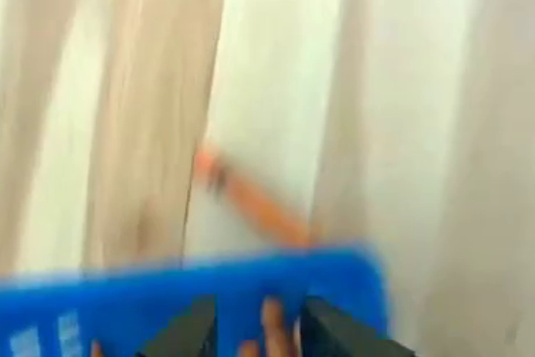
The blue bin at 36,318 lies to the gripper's left.
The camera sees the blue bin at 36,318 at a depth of 14.8 centimeters.
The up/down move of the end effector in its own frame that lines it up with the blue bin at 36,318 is 2.0 centimeters down.
